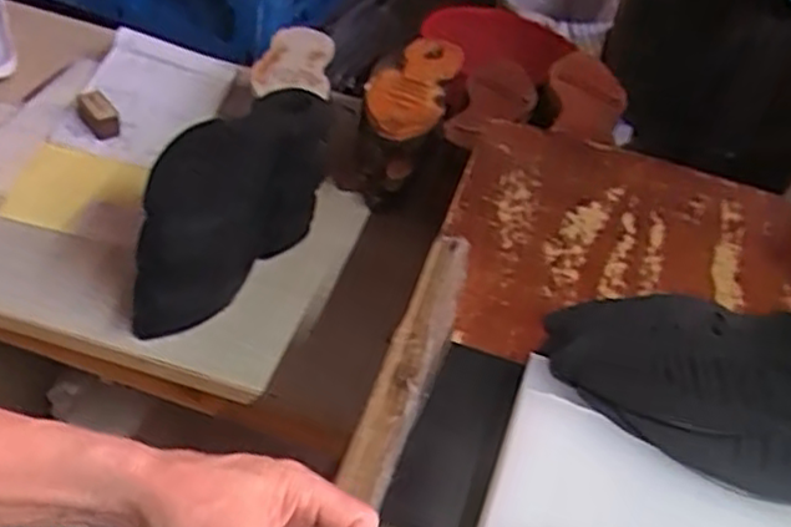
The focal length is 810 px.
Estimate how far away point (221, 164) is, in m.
0.884
